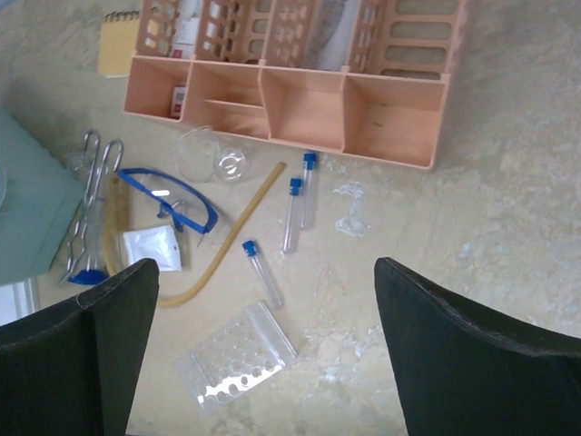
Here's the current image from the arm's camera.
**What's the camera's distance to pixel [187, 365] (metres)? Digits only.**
0.500

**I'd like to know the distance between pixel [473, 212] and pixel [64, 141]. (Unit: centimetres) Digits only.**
57.0

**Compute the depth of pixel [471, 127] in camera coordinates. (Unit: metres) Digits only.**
0.382

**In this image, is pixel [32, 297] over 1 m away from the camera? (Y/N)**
N

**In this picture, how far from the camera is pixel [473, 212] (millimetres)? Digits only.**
382

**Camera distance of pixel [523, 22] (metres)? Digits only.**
0.366

